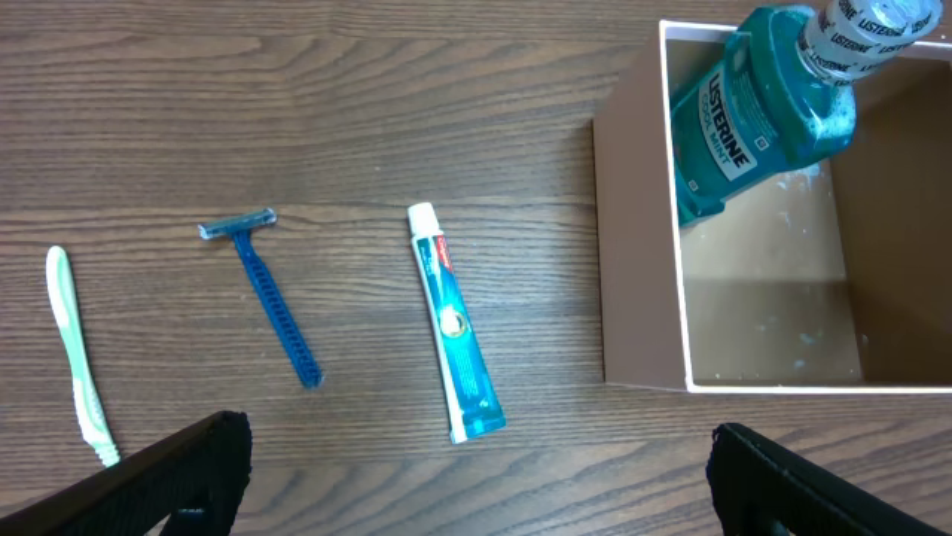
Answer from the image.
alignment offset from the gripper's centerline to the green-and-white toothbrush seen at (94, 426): 21.1 cm left; 12.3 cm down.
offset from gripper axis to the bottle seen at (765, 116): 13.2 cm right; 3.8 cm up.
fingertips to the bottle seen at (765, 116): 20.9 cm.
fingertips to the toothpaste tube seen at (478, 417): 19.8 cm.
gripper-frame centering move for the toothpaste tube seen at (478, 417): 0.1 cm right; 13.2 cm down.
